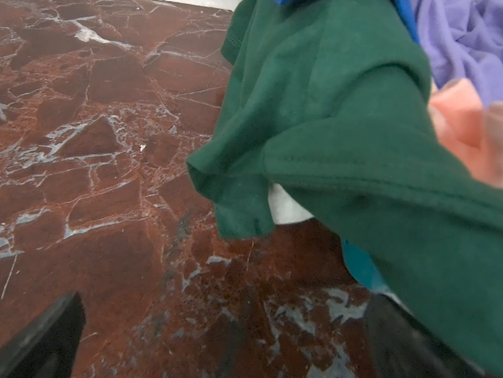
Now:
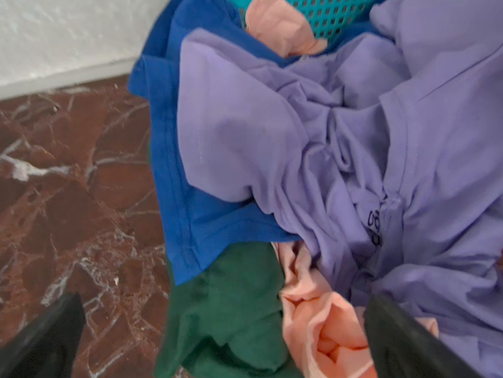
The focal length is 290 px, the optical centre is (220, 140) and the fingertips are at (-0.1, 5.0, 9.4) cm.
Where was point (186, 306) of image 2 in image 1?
[280, 42]
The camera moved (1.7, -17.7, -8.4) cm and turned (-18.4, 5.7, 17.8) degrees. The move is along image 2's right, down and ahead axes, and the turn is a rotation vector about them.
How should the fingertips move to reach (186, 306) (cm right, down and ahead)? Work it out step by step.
In image 1: (280, 42)
Lens distortion: small
Without the rotation = (280, 42) rotated by (18.4, -5.7, -17.8) degrees = (205, -88)
Disparity in y = -88 − 306 = -394 px
Pixels from centre = -88 − 140 = -228 px
Depth = (focal length × move down − pixels from centre × move ahead) ÷ disparity = (290 × (-17.7) − (-228) × (-8.4)) ÷ (-394) = (-5133 − 1915.2) ÷ (-394) = -7048.2 ÷ (-394) = 17.9 cm
Right of the camera ≈ -2.1 cm
Down from the camera ≈ 9.6 cm
Offset = (right, down, depth) − fingertips = (-2.1, 9.6, 17.9) − (-0.1, 5.0, 9.4) = (-2.0, 4.6, 8.5) cm
Between the fingers? no
